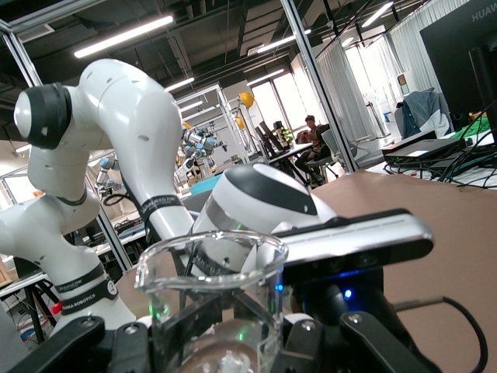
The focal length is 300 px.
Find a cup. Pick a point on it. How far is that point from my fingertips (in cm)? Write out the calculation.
Where the fingertips would meet: pixel (230, 297), depth ≈ 16.4 cm
Cup: pixel (213, 287), depth ≈ 9.6 cm
Ahead = object depth − fingertip depth = 9.6 − 16.4 = -6.8 cm
Right of the fingertips ≈ -0.1 cm
Down from the fingertips ≈ -2.8 cm
Straight-line distance = √(ahead² + right² + down²) = √((-6.8)² + (-0.1)² + (-2.8)²) = 7.4 cm
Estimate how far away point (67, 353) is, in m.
0.09
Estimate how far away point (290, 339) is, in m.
0.11
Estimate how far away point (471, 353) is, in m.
0.35
